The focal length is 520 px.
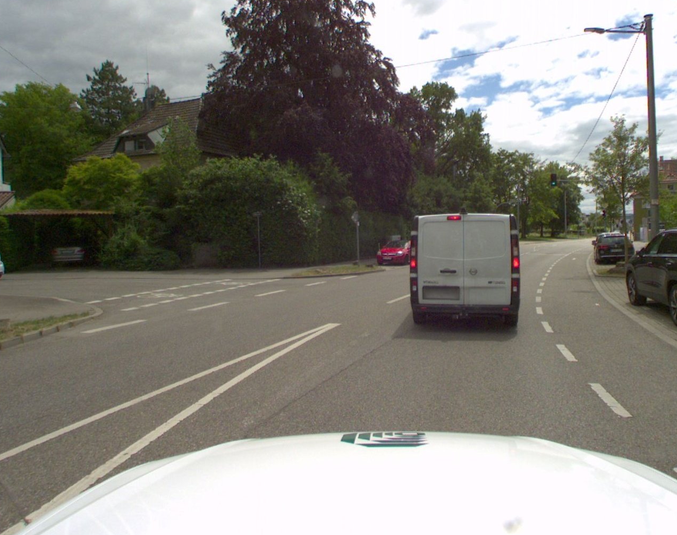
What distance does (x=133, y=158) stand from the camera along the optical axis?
34.4 m

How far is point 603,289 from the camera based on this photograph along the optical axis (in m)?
13.9

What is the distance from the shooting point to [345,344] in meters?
7.43

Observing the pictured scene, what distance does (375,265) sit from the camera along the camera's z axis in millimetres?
29499

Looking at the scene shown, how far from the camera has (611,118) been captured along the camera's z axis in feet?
62.4

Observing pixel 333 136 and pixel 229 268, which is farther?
pixel 333 136

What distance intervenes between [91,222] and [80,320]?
67.1ft

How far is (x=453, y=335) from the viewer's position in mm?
8091

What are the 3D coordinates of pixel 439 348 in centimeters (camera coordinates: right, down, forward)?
(143, 109, 714)

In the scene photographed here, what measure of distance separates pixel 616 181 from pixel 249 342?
17.1m

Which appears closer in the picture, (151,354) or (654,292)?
(151,354)

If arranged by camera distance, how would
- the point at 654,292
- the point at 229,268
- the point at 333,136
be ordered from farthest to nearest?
1. the point at 333,136
2. the point at 229,268
3. the point at 654,292

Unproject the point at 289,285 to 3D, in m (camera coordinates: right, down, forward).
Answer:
(-1.66, 0.60, 18.43)

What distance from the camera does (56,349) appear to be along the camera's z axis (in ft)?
27.6

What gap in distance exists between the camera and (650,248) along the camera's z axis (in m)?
10.0

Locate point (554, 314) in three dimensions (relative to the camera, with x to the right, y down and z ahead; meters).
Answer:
(4.27, 0.90, 9.90)

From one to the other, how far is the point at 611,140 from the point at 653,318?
12.8 metres

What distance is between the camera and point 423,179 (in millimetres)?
50786

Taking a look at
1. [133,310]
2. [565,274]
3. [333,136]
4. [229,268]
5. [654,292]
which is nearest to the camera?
[654,292]

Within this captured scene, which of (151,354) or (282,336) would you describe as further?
(282,336)

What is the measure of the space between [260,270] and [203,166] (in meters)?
6.66

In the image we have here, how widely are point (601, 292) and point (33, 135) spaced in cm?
5262

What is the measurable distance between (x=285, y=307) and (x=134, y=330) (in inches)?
133
